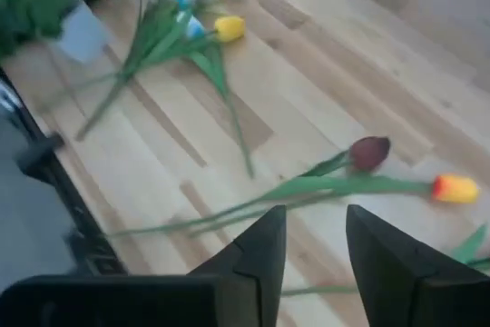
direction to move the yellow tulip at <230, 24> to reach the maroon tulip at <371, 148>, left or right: right
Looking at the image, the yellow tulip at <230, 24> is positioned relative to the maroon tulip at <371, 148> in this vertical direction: up.
